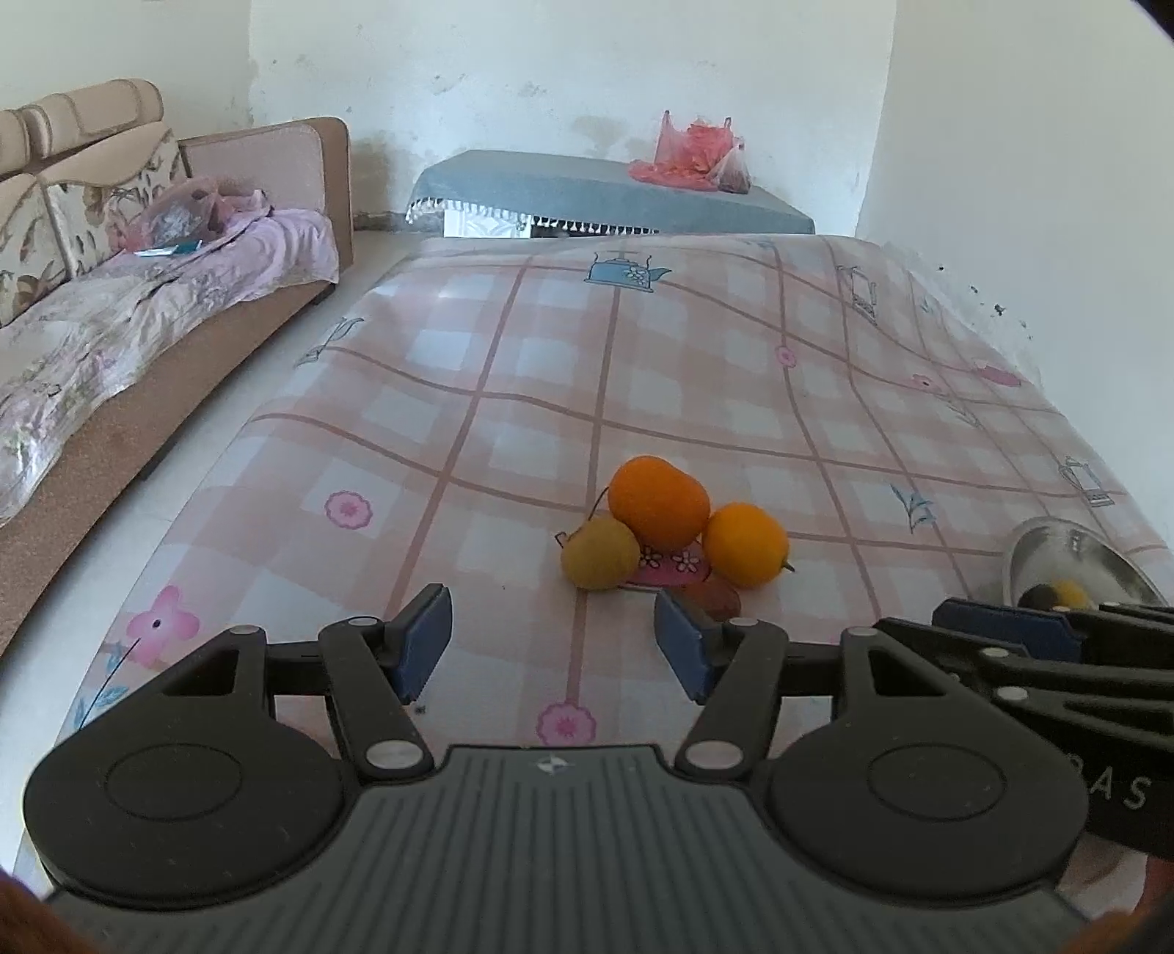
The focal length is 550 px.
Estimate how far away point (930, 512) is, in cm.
25.6
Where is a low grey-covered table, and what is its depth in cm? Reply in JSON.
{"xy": [608, 191], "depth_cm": 148.9}
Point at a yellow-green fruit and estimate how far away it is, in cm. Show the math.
Position in the image: (600, 553)
Opposite edges: (569, 581), (630, 531)
Size in pixels = sqrt((630 - 569)^2 + (581 - 531)^2) = 79 px
True size: about 2.9 cm
Depth = focal length * true size / size in pixels = 550 * 2.9 / 79 = 20.2 cm
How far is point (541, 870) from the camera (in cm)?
4.2
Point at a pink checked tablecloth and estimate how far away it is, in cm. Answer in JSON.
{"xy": [513, 382], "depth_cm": 28.9}
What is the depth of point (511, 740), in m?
0.15
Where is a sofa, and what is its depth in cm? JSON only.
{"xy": [110, 309], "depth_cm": 79.5}
